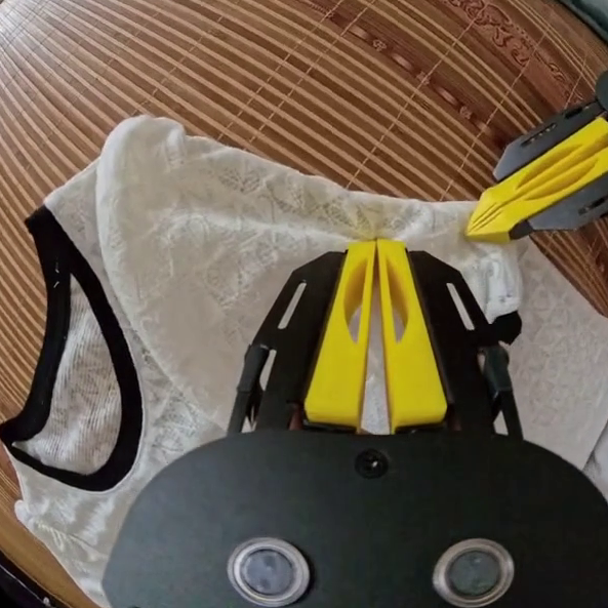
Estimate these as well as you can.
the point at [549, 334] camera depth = 8.2 in.
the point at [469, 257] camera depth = 7.4 in.
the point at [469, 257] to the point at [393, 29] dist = 8.2 in.
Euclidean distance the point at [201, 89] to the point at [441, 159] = 7.8 in.
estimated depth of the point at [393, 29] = 6.4 in.
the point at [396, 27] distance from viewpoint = 6.4 in.
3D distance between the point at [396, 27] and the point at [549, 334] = 12.6 in.
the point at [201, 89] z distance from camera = 6.9 in.
